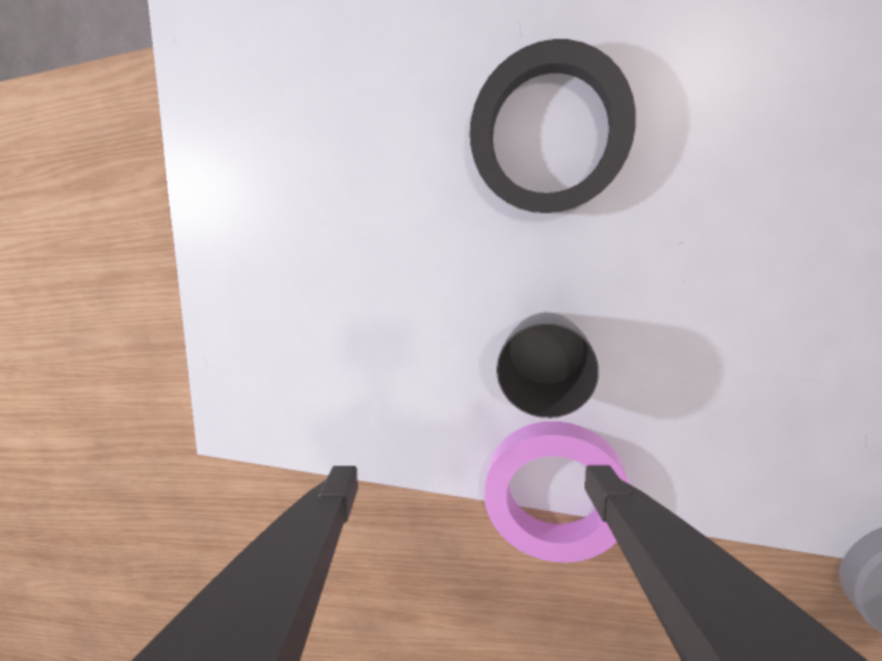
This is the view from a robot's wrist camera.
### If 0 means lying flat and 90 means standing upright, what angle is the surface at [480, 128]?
Approximately 0°

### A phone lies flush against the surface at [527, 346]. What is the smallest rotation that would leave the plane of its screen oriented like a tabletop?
Approximately 0°

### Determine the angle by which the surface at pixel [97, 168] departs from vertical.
Approximately 90°

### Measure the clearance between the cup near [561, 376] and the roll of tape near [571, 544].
Approximately 3.1 centimeters

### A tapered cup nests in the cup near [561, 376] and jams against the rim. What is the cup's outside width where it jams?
Approximately 6.2 centimeters

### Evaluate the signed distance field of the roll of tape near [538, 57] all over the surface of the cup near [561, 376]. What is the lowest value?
Approximately 6.8 centimeters

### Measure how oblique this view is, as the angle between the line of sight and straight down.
Approximately 19°

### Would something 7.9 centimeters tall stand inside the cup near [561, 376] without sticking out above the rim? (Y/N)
N

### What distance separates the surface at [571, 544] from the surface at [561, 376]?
Approximately 13.4 centimeters

